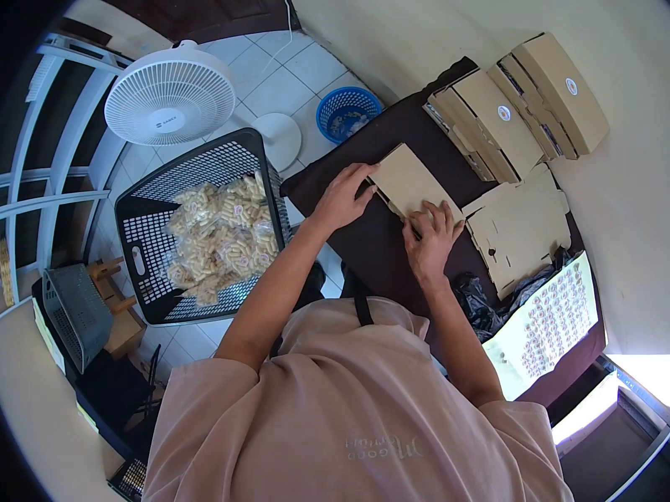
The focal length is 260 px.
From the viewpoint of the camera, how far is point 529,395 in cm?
69.8

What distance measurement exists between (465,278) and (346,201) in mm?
324

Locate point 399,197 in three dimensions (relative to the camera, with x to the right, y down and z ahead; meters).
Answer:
(0.121, -0.103, 0.474)

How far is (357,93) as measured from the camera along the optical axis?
97.4 cm

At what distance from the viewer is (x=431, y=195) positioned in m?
0.47

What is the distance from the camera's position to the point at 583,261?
0.45m

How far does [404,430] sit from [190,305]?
2.419ft

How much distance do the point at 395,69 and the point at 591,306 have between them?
41.35 inches

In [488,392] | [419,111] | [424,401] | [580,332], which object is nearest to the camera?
[424,401]

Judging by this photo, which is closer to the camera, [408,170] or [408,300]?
[408,170]

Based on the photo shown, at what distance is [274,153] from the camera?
1.24 meters

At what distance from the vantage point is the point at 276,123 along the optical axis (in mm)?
1214

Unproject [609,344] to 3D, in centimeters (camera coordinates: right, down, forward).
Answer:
(109.0, 36.8, 52.5)

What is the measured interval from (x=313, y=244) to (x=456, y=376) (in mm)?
320

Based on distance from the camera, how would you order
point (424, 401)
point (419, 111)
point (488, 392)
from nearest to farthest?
point (424, 401) → point (488, 392) → point (419, 111)

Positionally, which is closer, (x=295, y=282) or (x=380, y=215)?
(x=295, y=282)

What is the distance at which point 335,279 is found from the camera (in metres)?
1.34

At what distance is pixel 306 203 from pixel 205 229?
43.6cm

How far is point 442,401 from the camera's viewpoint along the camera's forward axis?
215mm

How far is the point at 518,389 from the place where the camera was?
570mm

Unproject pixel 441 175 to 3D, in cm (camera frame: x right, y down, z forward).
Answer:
(21.0, -15.5, 47.2)

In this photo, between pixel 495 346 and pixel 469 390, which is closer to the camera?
pixel 469 390

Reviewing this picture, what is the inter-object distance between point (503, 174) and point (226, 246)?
75.3 cm
